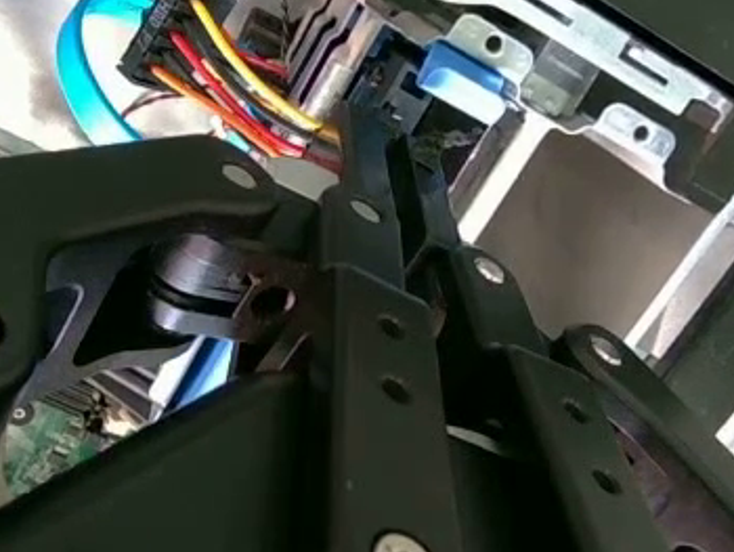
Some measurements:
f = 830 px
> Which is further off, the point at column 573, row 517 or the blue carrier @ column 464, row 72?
The blue carrier @ column 464, row 72
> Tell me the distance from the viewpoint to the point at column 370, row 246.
11.3 cm
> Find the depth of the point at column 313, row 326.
9.7 cm
